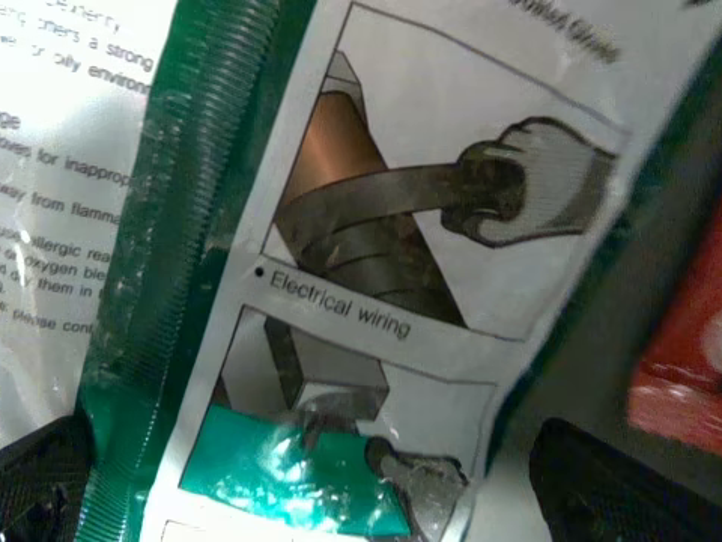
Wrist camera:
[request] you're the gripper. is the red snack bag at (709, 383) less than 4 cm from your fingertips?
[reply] No.
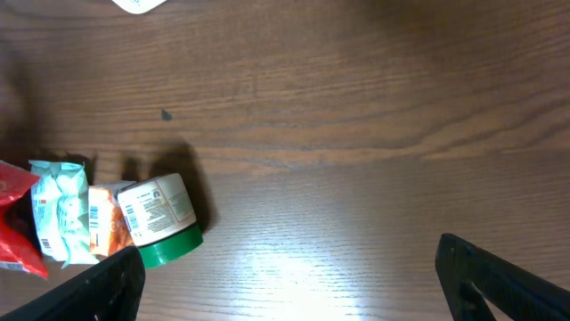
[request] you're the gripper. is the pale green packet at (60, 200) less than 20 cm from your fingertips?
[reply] No.
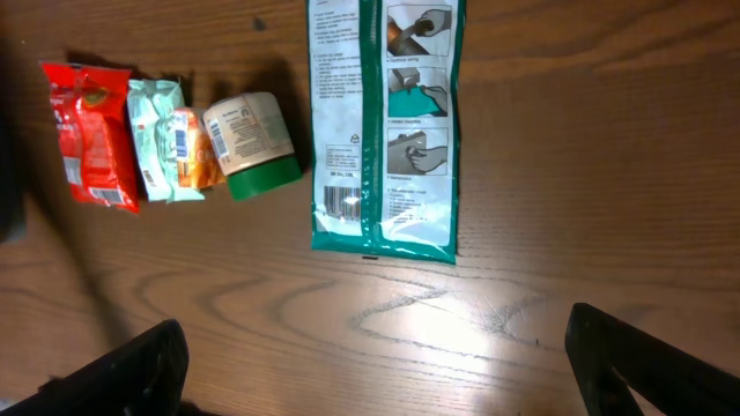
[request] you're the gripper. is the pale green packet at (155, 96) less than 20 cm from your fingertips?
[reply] No.
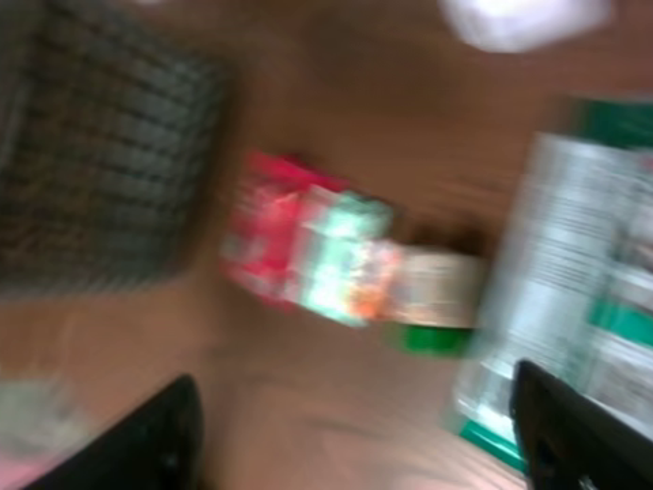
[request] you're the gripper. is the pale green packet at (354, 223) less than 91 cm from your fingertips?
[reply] Yes.
